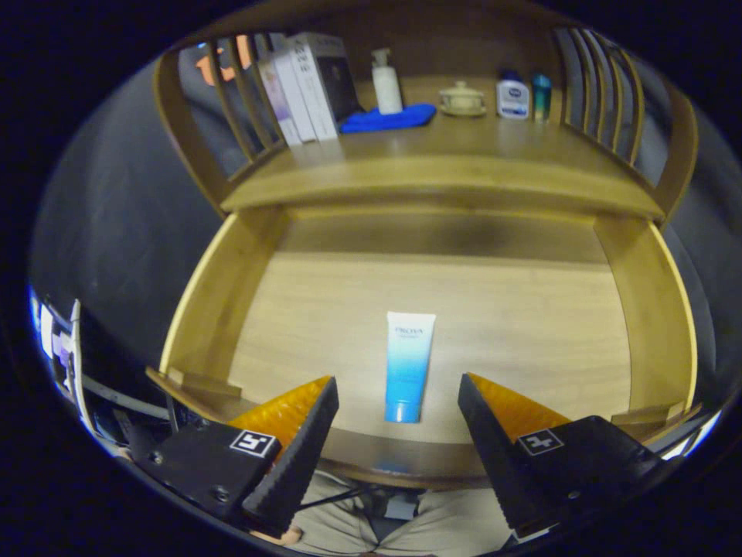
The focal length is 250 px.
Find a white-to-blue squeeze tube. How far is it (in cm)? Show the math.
Location: (407, 365)
Endpoints: (385, 367), (428, 369)
Span in pixels = √((428 − 385)² + (369 − 367)²) = 43 px
Actual span ≈ 3.9 cm
Depth = focal length × actual span / span in pixels = 250 × 3.9 / 43 = 22.7 cm
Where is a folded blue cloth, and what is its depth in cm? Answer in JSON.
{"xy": [392, 117], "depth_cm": 32.0}
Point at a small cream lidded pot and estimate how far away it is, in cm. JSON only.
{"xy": [463, 100], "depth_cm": 30.0}
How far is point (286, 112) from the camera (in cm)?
27.8
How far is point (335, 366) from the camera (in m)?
0.23
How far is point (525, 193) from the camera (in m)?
0.18
